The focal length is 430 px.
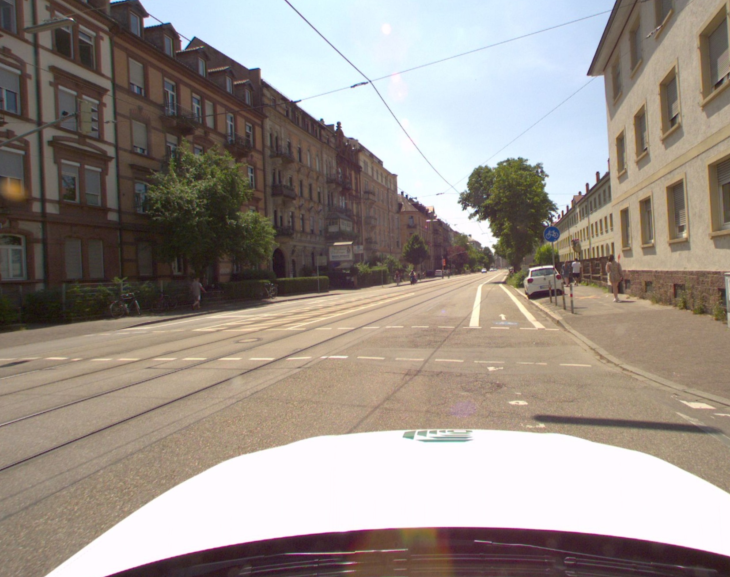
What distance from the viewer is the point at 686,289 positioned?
1003 centimetres

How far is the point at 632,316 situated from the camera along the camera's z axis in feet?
33.6

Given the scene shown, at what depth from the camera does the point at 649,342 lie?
743 centimetres

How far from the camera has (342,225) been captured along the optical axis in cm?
5152

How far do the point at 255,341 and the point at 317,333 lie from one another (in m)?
1.60

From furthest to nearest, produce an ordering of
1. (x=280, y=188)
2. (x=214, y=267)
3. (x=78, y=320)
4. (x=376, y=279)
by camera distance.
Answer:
(x=376, y=279), (x=280, y=188), (x=214, y=267), (x=78, y=320)

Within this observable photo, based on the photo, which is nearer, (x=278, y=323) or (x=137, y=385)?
(x=137, y=385)

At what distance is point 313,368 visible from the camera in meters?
7.28

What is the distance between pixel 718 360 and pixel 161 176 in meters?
25.2

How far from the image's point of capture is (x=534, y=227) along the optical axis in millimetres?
33724

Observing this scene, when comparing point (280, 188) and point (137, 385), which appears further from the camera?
point (280, 188)

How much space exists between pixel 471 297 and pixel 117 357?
1552 centimetres

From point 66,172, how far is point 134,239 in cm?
427

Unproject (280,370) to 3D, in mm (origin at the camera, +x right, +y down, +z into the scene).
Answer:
(-1301, 1315, 7420)

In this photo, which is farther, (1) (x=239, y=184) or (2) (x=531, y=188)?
(2) (x=531, y=188)

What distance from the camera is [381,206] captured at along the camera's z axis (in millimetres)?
73360

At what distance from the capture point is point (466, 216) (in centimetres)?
5884

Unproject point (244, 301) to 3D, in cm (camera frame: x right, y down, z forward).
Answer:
(-716, 71, 2823)

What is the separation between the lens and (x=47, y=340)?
627 inches

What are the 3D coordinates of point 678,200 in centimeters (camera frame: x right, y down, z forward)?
(891, -245, 1081)

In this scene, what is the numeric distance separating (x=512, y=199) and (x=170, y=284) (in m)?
25.7

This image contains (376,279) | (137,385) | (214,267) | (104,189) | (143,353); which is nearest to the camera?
(137,385)

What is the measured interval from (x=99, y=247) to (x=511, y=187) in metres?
28.2
